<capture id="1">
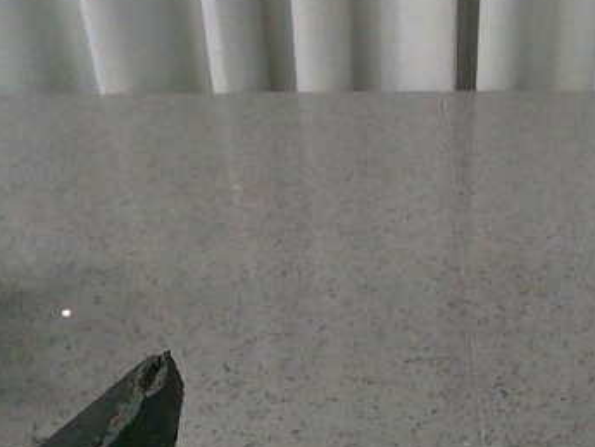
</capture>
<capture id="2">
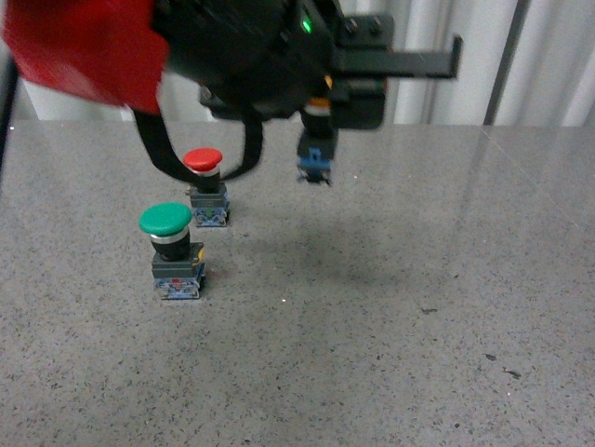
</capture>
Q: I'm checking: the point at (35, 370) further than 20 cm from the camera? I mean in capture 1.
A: Yes
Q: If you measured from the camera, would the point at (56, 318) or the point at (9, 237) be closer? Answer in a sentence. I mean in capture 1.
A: From the camera's viewpoint, the closer of the point at (56, 318) and the point at (9, 237) is the point at (56, 318).
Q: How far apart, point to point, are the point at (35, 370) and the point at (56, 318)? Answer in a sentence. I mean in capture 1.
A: The point at (35, 370) and the point at (56, 318) sit about 4.1 cm from each other.
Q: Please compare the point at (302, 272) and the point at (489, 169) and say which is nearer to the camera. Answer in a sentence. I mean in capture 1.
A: When the point at (302, 272) and the point at (489, 169) are compared by distance to the camera, the closer is the point at (302, 272).
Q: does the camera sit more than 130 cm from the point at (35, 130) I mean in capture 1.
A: No
